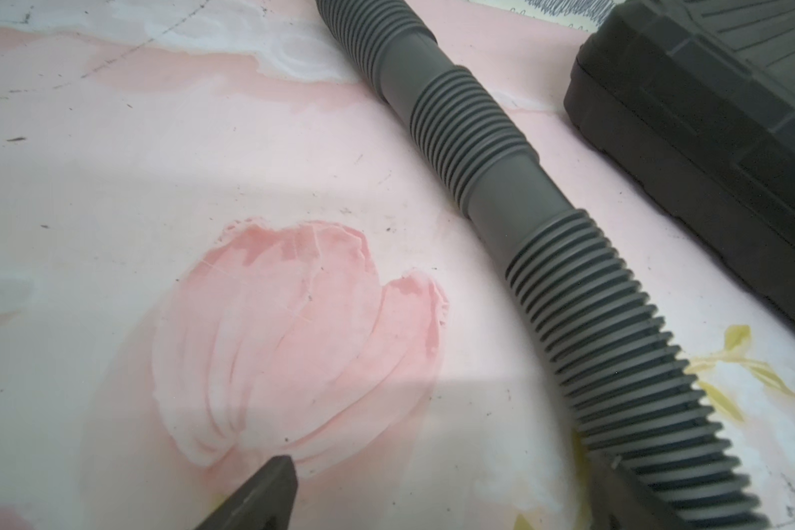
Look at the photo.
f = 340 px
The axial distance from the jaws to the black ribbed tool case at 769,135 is 12.5 cm.
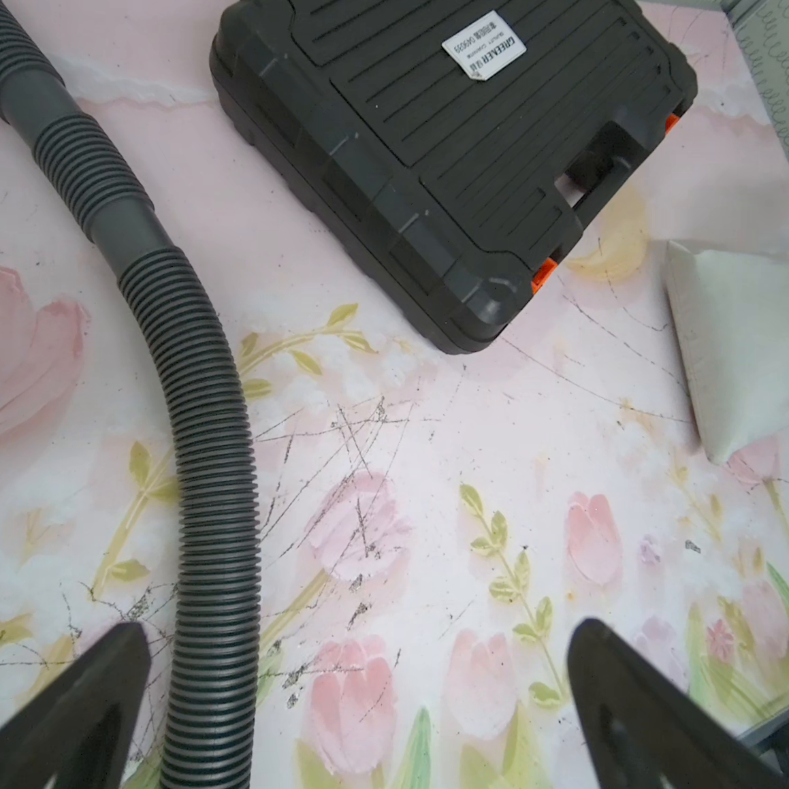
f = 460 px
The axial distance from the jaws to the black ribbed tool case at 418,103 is 31.1 cm.
